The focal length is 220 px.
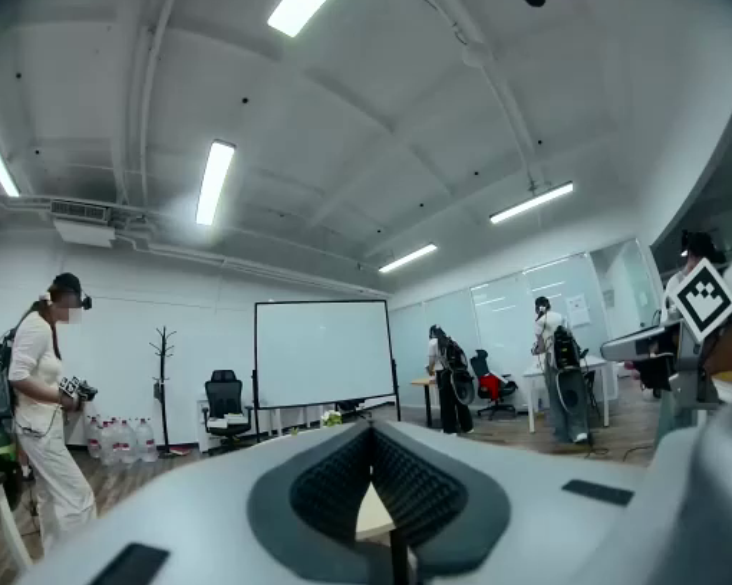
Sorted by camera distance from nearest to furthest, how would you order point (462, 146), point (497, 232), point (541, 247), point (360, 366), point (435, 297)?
point (360, 366) < point (462, 146) < point (541, 247) < point (497, 232) < point (435, 297)

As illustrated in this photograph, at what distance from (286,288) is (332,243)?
138.1cm

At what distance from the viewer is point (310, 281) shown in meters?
3.86

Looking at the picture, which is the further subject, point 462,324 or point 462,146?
point 462,324

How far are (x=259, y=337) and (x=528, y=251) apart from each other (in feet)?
13.46

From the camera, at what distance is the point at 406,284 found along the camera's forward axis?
16.468 feet

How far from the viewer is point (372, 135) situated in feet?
7.86

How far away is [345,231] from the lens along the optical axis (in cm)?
423.4

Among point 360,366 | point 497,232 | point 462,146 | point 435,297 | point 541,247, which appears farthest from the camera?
point 435,297

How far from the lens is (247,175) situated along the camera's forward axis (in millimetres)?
2626

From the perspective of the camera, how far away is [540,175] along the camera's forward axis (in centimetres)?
256.1

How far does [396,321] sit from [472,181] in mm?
3320

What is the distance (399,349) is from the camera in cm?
484.1

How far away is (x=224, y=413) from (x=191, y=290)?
193.0 centimetres

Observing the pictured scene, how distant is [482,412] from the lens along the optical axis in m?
3.07

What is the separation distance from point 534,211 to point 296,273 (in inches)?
168.00

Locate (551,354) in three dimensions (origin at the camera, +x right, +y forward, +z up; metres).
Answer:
(1.846, 1.690, -0.575)

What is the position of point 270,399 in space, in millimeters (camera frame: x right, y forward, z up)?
(-772, 1522, -846)

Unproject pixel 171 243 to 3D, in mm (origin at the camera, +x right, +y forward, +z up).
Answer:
(-2996, 2687, 842)

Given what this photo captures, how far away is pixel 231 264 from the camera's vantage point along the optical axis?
2985 millimetres

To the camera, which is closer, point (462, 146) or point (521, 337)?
point (462, 146)

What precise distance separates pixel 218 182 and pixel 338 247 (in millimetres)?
3120

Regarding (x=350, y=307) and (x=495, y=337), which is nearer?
(x=350, y=307)
